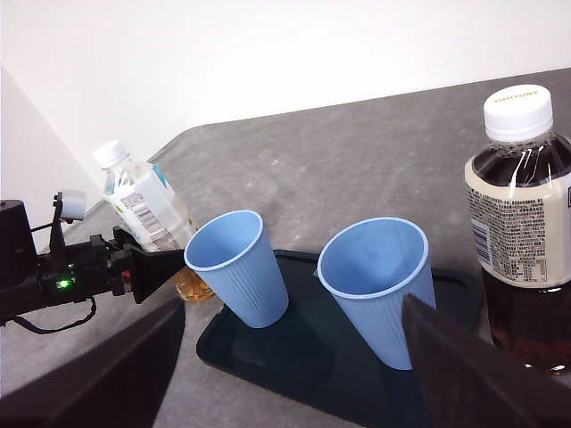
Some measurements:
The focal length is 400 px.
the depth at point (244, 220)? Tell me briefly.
The photo places point (244, 220) at a depth of 16.1 inches.
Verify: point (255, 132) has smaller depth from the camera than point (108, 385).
no
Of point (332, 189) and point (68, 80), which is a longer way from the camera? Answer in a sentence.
Looking at point (332, 189) and point (68, 80), the one further back is point (68, 80).
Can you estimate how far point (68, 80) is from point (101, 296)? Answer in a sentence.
A straight line from point (101, 296) to point (68, 80) would be 29.7 inches long.
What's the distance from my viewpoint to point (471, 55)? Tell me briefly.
The distance between the lens and point (471, 55) is 25.0 inches.
